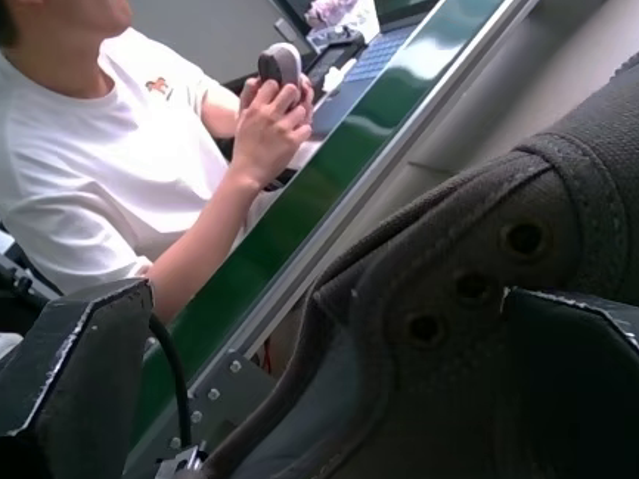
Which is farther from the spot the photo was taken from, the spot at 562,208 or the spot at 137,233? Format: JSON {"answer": "spot at 137,233"}
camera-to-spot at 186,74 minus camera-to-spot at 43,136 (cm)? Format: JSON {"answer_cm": 18.5}
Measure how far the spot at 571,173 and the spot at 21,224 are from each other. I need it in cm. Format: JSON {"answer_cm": 79.4}
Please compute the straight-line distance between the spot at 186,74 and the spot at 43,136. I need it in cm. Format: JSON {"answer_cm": 27.8}
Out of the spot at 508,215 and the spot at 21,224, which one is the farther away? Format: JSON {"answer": "spot at 21,224"}
